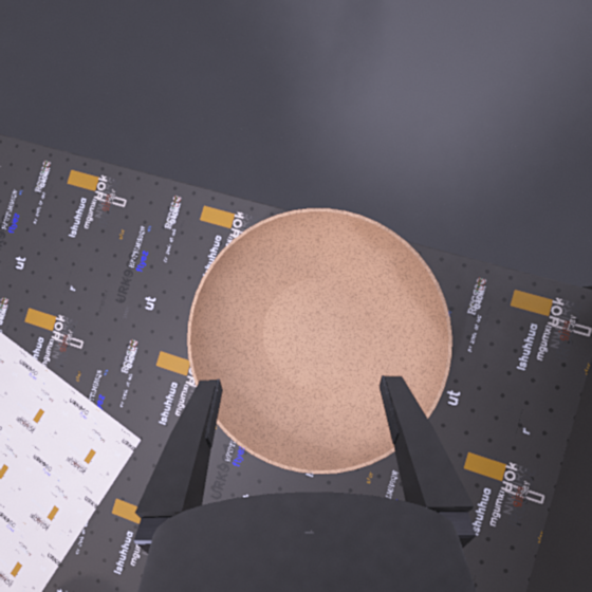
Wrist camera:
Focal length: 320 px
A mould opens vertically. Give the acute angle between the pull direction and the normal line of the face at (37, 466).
Roughly 0°.
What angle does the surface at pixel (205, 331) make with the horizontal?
Roughly 65°.
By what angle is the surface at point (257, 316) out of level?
Roughly 32°.
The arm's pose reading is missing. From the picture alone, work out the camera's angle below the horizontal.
Roughly 84°.
